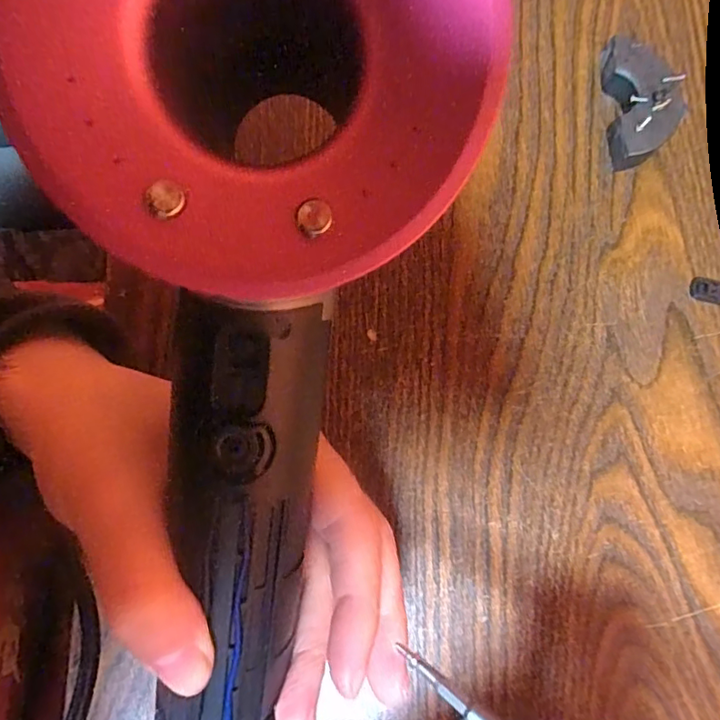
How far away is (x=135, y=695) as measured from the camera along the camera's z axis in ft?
0.622

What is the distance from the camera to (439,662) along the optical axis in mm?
195

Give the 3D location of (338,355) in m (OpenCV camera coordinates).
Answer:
(-0.009, -0.002, 0.218)

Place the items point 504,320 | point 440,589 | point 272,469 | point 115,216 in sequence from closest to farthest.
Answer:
point 115,216 → point 272,469 → point 440,589 → point 504,320

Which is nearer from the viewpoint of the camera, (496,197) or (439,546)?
(439,546)

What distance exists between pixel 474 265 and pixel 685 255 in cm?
9.5

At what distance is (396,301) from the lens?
22.3 centimetres

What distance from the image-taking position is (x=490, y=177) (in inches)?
9.35

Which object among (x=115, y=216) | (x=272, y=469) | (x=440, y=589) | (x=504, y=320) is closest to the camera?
(x=115, y=216)

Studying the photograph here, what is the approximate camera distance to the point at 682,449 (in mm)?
214

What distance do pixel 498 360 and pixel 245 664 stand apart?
0.481ft

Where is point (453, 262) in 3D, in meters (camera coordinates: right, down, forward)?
(0.041, -0.043, 0.228)

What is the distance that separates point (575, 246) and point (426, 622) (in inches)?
6.61

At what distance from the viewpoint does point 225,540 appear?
0.385ft

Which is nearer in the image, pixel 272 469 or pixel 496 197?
pixel 272 469

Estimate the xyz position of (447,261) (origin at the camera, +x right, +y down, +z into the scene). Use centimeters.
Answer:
(3.8, -4.3, 22.8)

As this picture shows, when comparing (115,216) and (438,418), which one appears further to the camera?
(438,418)

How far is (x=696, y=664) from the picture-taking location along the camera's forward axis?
7.77 inches

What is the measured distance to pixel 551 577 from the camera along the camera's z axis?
0.663 feet

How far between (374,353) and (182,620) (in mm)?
128

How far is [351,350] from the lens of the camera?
218 millimetres

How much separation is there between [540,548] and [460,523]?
3.2 centimetres

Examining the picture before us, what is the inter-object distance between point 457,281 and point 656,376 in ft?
0.303
